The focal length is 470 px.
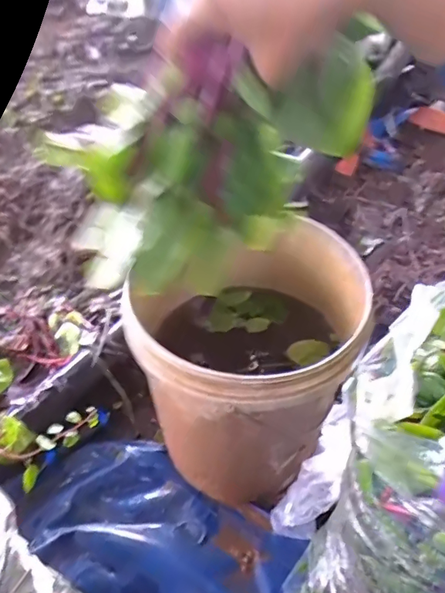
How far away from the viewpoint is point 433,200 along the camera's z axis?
1.33 meters

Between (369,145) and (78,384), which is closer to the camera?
(78,384)

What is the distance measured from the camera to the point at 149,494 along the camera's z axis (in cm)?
76.4

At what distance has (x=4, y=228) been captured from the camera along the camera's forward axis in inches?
43.77

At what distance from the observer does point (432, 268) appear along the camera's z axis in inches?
44.92

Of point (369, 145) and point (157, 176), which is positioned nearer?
point (157, 176)

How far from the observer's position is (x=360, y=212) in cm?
124.8

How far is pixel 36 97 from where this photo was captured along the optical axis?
1.40 metres

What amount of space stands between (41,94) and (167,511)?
49.23 inches

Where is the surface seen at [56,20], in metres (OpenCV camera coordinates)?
(-0.647, -1.078, 1.826)

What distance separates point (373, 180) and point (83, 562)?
3.874 ft

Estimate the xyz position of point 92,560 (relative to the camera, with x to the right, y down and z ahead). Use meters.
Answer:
(-0.187, 0.380, 0.673)

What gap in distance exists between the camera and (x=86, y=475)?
0.76 meters

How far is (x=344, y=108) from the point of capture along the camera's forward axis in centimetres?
38.2

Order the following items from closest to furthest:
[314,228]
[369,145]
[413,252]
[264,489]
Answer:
[314,228]
[264,489]
[413,252]
[369,145]

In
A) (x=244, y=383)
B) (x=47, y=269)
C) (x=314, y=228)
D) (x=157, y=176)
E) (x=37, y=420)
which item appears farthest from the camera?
(x=47, y=269)

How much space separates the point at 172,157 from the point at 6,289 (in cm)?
81.7

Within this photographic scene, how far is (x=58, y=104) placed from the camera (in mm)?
1422

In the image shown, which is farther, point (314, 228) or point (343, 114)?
point (314, 228)

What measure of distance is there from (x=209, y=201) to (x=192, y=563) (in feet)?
1.80

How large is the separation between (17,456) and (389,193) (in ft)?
3.78

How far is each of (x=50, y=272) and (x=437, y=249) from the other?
3.100ft

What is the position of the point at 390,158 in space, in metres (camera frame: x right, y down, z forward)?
(0.517, -0.424, 1.442)
